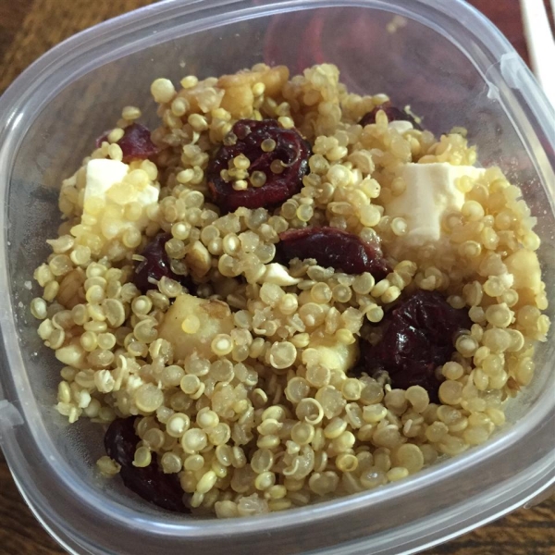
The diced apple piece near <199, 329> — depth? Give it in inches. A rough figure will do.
5 inches
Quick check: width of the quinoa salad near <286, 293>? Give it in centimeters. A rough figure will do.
7 centimeters
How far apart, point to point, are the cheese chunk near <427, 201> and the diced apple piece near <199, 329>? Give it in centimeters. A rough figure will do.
3 centimeters
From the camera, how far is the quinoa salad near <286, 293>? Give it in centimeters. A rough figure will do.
12 centimeters
